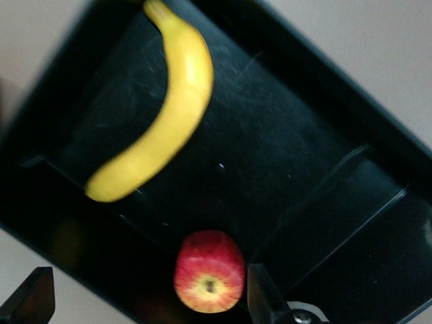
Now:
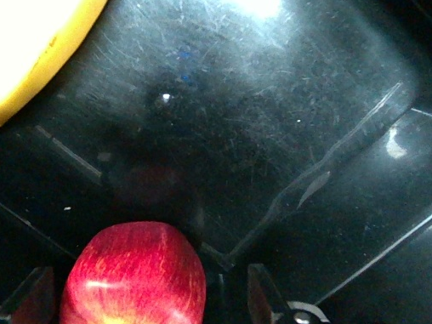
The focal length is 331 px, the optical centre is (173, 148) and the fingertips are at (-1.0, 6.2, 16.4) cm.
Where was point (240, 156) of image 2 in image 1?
[259, 195]
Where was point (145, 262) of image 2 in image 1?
[217, 248]
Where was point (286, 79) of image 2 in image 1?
[281, 156]
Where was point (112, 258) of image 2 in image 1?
[201, 247]
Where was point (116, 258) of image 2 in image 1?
[202, 247]
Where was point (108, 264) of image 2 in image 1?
[200, 250]
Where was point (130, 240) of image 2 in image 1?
[207, 238]
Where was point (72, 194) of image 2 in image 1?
[168, 216]
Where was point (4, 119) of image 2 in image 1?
[144, 182]
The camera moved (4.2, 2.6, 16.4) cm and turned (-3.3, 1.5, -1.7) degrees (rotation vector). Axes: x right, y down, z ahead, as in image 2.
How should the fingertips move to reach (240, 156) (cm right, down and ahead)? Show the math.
In image 1: (259, 195)
Lens distortion: small
With the camera's turn undone = (259, 195) rotated by (3.3, -1.5, 1.7) degrees = (248, 178)
Disparity in y = 178 − 156 = 22 px
Pixels from centre = 178 − 148 = 30 px
Depth = (focal length × move down − pixels from centre × move ahead) / disparity = (331 × 2.6 − 30 × 16.4) / 22 = (860.6 − 492) / 22 = 368.6 / 22 = 16.8 cm
Right of the camera = (x − centre x) × depth / focal length = (240 − 173) × 16.8 / 331 = 3.4 cm
Down from the camera = (y − centre y) × depth / focal length = (156 − 148) × 16.8 / 331 = 0.4 cm
Offset = (right, down, depth) − fingertips = (3.4, 0.4, 16.8) − (-1.0, 6.2, 16.4) = (4.4, -5.8, 0.4) cm
Would closing now pinch that exact spot? no
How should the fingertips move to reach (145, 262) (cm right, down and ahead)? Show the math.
In image 1: (217, 248)
Lens distortion: small
With the camera's turn undone = (217, 248) rotated by (3.3, -1.5, 1.7) degrees = (205, 228)
Disparity in x = 205 − 145 = 60 px
Pixels from centre = 205 − 173 = 32 px
Depth = (focal length × move right − pixels from centre × move ahead) / disparity = (331 × 4.2 − 32 × 16.4) / 60 = (1390.2 − 524.8) / 60 = 865.4 / 60 = 14.4 cm
Right of the camera = (x − centre x) × depth / focal length = (145 − 173) × 14.4 / 331 = -1.2 cm
Down from the camera = (y − centre y) × depth / focal length = (262 − 148) × 14.4 / 331 = 5.0 cm
Offset = (right, down, depth) − fingertips = (-1.2, 5.0, 14.4) − (-1.0, 6.2, 16.4) = (-0.2, -1.2, -2.0) cm
Would closing now pinch that exact spot? maybe
